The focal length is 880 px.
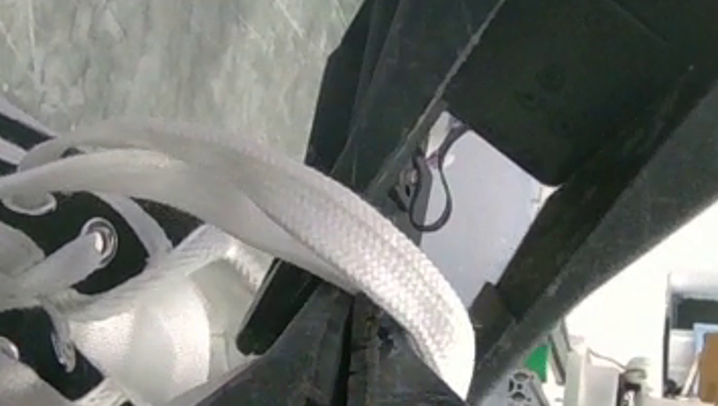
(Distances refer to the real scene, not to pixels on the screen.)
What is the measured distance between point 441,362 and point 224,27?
22.8 centimetres

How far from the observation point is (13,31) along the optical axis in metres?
0.231

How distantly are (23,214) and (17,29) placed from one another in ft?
0.360

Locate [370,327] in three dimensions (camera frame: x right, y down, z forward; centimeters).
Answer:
(0.2, 1.7, 11.7)

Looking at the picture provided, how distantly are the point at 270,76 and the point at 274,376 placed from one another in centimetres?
28.1

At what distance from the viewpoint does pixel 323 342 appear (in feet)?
0.367

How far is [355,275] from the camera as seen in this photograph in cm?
13.5

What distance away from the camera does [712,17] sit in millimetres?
145

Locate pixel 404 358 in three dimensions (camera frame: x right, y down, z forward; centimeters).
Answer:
(0.6, 1.9, 10.6)

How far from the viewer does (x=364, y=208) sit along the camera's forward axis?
13.6 centimetres

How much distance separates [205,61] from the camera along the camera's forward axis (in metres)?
0.320

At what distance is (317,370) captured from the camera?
102 millimetres

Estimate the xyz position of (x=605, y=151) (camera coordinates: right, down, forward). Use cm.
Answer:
(4.8, -1.0, 16.9)

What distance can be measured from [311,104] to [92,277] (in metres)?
0.264

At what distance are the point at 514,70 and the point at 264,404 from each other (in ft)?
0.325

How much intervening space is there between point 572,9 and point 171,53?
7.01 inches

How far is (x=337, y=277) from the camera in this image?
0.448ft

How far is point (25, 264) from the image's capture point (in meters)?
0.141
